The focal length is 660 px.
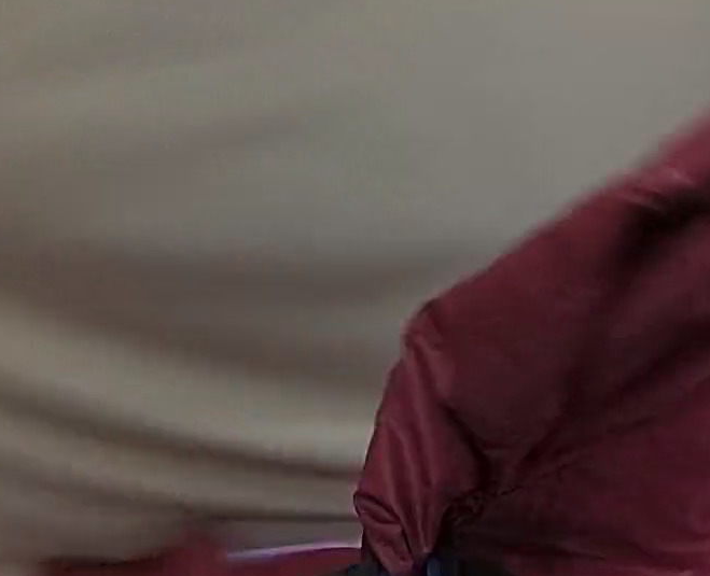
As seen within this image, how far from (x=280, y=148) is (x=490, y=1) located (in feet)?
0.31

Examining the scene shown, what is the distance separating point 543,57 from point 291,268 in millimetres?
130

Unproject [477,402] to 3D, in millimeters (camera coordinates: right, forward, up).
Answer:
(17, 91, -16)

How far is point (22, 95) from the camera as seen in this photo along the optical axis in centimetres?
21.7

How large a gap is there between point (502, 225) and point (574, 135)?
0.05 metres

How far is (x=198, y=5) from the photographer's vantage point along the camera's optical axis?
213mm

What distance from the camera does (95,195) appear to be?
24.1cm

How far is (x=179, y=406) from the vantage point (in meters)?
0.32

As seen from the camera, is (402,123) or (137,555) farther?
(137,555)

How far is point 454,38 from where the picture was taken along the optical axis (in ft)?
0.76

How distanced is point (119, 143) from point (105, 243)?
0.04 m

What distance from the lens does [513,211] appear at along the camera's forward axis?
0.27 meters

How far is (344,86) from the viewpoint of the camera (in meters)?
0.23

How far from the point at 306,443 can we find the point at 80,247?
0.16 metres

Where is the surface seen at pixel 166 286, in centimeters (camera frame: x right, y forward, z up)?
(-7.8, 26.8, 0.1)

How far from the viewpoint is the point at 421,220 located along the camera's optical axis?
0.867 feet

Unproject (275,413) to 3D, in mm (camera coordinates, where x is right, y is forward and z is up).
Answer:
(-40, 324, -62)

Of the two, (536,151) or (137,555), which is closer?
(536,151)

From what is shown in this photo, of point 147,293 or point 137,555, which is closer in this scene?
point 147,293

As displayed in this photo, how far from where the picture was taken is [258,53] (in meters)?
0.22

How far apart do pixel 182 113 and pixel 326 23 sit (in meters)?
0.06
